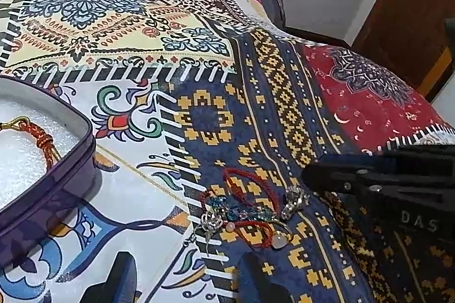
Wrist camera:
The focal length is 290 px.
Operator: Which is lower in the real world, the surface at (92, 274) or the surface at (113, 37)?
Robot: The surface at (92, 274).
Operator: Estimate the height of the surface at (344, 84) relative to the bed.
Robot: Around 1.9 cm.
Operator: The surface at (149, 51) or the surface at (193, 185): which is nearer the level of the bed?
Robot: The surface at (193, 185).
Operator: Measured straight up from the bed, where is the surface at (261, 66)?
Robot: Around 1.6 cm.
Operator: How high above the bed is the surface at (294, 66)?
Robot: Around 2.0 cm.
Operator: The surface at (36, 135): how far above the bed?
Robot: Around 2.4 cm.
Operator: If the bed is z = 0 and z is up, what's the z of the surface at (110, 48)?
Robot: Around 2.4 cm.
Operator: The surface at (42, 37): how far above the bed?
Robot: Around 2.2 cm.
